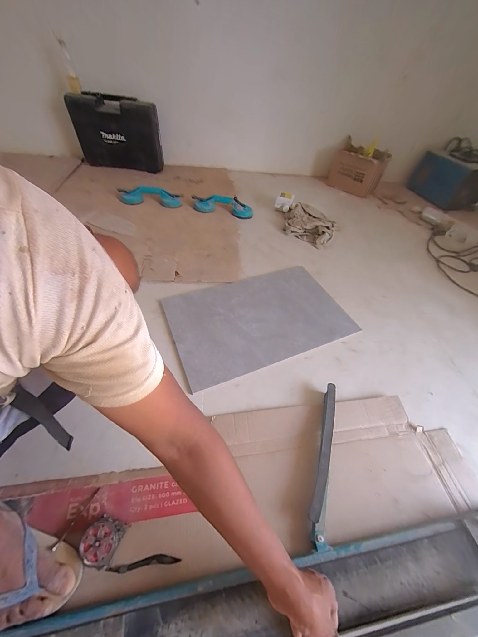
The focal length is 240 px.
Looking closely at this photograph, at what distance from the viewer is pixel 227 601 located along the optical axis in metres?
0.392

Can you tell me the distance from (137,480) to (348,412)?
0.528 metres

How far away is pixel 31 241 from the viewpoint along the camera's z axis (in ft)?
0.509

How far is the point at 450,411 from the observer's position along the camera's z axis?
66.9 cm

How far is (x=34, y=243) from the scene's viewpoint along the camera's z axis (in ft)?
0.513

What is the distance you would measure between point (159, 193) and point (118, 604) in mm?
1455

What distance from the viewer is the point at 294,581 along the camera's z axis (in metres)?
0.314

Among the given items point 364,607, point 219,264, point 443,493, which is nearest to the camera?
point 364,607

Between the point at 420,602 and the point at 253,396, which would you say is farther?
the point at 253,396

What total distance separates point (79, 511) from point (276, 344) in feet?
1.972

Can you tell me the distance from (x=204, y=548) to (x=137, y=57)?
1.786m

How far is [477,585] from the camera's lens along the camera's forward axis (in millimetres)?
426

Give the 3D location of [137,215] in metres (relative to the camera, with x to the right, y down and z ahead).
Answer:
(-0.514, -0.518, 1.213)

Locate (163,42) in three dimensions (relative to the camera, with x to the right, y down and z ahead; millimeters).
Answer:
(-301, -1096, 954)

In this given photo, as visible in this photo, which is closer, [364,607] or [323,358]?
[364,607]

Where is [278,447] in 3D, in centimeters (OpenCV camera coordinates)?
(9.4, 31.0, 57.7)

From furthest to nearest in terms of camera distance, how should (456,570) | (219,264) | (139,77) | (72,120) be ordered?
(72,120) > (139,77) > (219,264) > (456,570)

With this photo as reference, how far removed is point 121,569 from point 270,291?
81.2cm

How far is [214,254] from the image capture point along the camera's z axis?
1.047m

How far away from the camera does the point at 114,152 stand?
159.5 cm

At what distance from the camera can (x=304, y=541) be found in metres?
0.460

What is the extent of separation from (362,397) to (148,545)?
23.38 inches

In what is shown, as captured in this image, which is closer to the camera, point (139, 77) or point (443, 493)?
point (443, 493)
